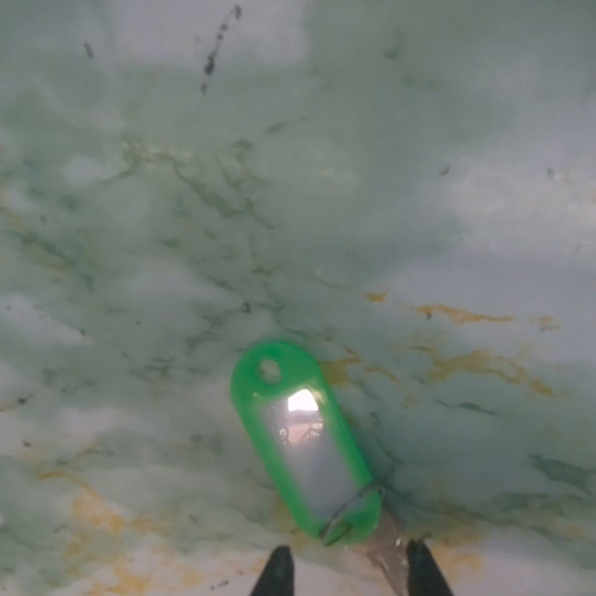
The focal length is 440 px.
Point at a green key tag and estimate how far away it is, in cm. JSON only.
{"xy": [283, 398], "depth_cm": 9.7}
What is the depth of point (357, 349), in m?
0.10
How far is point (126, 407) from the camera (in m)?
0.11
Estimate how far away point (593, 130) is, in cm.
7.9
